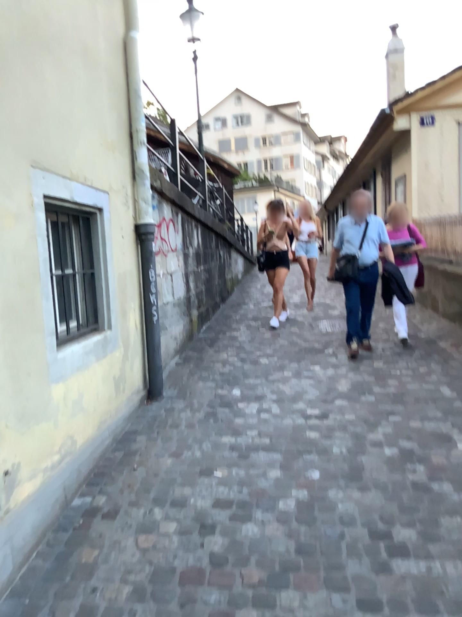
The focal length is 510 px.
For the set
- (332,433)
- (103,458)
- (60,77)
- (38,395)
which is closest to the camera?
(38,395)

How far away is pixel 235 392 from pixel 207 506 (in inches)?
61.3

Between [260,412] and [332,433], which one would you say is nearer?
[332,433]

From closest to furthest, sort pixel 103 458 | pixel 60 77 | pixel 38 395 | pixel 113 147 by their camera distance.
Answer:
1. pixel 38 395
2. pixel 60 77
3. pixel 103 458
4. pixel 113 147

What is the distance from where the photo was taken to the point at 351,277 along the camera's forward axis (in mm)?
4910

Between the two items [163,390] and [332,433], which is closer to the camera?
[332,433]

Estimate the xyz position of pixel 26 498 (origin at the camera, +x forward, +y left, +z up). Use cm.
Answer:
(216, 86, -83)

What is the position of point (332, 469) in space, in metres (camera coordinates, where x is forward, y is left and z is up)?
(2.73, -0.55, -0.90)

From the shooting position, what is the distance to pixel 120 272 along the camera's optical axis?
360 cm

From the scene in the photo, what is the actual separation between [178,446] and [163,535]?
2.83 feet

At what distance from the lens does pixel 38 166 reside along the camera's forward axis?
2.44m

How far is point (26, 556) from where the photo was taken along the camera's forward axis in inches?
83.7

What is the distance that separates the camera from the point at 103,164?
3305mm

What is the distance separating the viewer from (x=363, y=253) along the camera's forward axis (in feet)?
16.2

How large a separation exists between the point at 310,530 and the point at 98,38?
3.11 meters

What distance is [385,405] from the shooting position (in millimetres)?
3611

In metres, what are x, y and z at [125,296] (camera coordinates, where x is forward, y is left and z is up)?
(3.67, 0.75, 0.04)

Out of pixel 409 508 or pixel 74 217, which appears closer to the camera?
pixel 409 508

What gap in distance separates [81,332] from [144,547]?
1.30 m

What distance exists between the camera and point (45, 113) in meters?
2.51

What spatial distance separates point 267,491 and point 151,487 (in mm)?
595

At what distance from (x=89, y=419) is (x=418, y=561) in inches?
71.2

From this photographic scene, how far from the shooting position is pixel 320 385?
13.3ft
